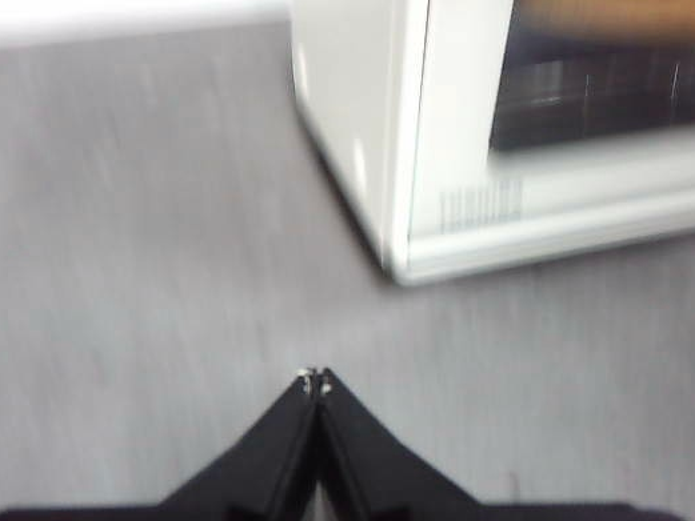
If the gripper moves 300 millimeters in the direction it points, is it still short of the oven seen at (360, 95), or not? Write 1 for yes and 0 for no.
0
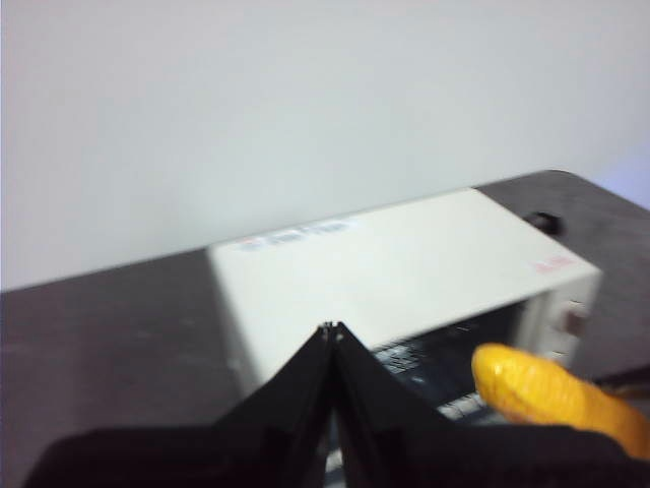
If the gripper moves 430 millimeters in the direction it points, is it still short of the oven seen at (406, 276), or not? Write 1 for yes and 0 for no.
0
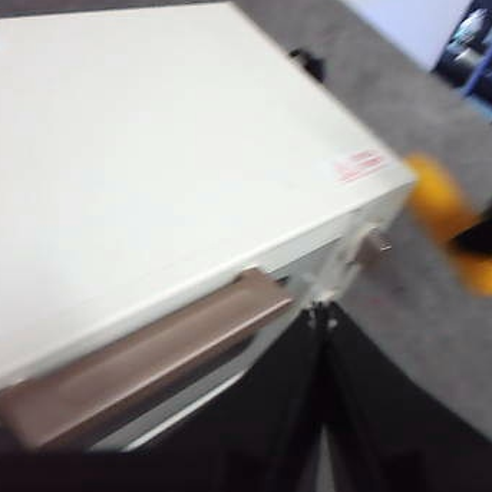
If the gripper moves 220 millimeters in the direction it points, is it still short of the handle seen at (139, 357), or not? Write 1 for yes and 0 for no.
0
